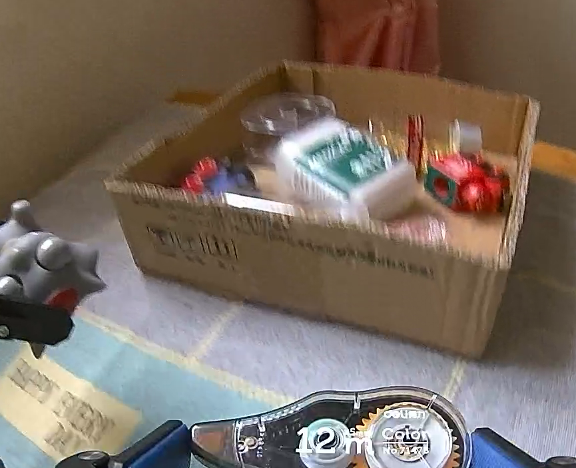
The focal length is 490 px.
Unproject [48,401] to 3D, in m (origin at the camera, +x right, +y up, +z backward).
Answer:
(-0.154, -0.099, -0.275)

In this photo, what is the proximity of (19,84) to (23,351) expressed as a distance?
1.042ft

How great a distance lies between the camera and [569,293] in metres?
0.304

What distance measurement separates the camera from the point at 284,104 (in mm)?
431

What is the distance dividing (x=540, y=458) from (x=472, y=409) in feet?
0.155

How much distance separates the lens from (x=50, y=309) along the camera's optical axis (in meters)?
0.193

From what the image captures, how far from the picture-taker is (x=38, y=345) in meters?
0.193

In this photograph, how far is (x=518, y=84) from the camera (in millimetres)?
1098

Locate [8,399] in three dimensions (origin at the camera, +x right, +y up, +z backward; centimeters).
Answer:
(-18.8, -10.0, -27.8)

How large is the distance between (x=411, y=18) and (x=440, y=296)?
79.6 cm

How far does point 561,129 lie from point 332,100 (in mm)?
901

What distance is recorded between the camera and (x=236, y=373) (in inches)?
11.04

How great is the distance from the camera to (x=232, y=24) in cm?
78.1

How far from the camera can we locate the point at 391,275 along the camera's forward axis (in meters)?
0.253

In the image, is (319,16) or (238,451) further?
(319,16)

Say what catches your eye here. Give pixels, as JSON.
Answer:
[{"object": "clear correction-tape dispenser", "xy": [331, 446]}]

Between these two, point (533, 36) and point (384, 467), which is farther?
point (533, 36)

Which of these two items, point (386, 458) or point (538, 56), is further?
point (538, 56)
